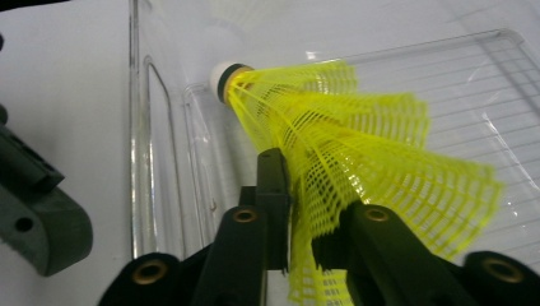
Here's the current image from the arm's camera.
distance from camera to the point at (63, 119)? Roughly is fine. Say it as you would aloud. One hundred seventy-four millimetres.
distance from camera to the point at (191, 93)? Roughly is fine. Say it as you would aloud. One hundred eighty-three millimetres.
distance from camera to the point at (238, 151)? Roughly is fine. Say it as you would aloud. One hundred sixty-six millimetres.
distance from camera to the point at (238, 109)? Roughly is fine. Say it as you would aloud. One hundred thirty-six millimetres.
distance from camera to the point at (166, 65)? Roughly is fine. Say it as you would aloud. One hundred ninety-three millimetres.
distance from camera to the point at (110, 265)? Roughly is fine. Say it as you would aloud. One hundred thirty-nine millimetres.
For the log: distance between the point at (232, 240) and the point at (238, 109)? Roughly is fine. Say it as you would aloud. Eighty-six millimetres.
